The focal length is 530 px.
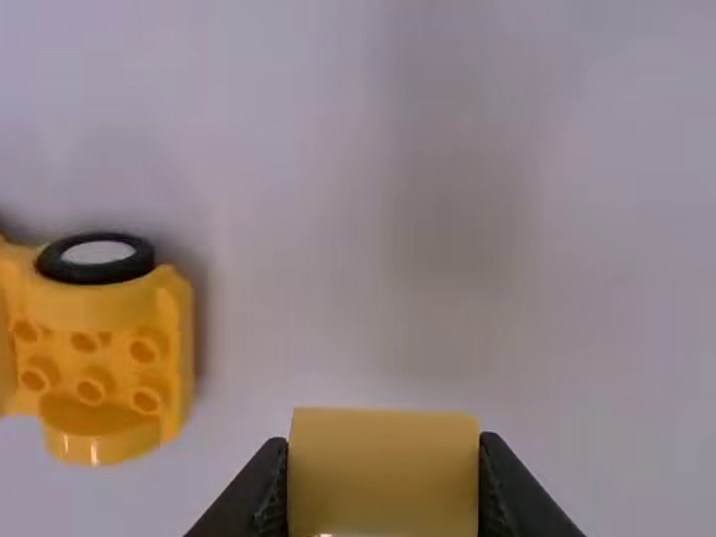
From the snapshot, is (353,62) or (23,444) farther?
(23,444)

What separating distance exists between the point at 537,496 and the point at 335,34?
0.107 metres

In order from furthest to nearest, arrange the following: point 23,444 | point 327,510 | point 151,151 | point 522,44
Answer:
1. point 23,444
2. point 151,151
3. point 522,44
4. point 327,510

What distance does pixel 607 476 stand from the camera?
16.5 centimetres

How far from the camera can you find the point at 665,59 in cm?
11.7

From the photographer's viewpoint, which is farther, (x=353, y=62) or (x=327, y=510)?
(x=353, y=62)

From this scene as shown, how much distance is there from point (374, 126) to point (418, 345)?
6.4 cm

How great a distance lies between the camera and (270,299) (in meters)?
0.155

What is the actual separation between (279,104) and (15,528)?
201 millimetres

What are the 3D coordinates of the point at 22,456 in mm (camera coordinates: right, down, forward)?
(-122, 68, 194)

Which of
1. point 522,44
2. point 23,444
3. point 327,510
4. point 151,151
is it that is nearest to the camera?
point 327,510

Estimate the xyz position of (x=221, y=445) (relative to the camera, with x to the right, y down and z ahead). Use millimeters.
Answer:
(-47, 60, 180)

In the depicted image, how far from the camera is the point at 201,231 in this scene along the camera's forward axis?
5.87 inches

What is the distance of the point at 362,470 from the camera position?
84mm

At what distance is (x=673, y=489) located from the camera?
0.164 meters

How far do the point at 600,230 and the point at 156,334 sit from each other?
0.119 meters

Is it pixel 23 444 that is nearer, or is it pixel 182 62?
pixel 182 62

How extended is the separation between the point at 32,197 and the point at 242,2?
8.2 cm

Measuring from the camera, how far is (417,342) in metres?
0.155

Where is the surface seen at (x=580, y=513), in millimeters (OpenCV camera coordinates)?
(76, 83, 173)

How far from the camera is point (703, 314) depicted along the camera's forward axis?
5.50 inches

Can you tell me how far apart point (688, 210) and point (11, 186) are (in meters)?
0.184

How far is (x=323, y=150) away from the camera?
0.136 m
